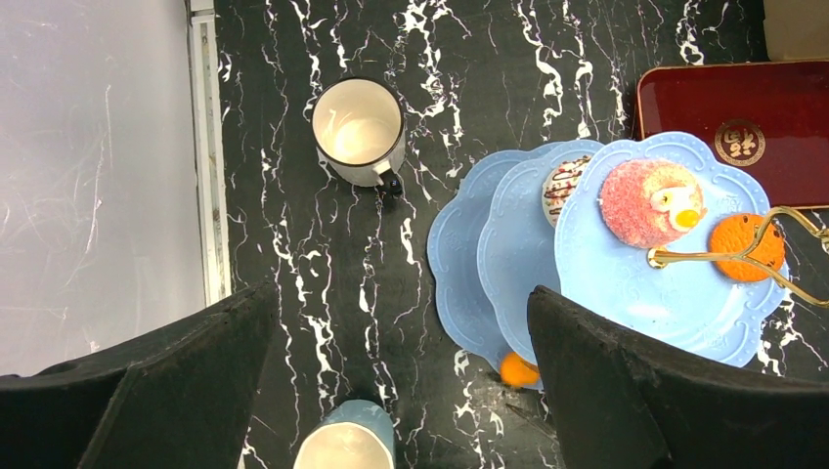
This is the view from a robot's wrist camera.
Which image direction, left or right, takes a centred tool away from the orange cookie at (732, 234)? left
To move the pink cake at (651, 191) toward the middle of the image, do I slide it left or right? left
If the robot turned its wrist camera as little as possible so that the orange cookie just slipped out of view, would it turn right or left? left
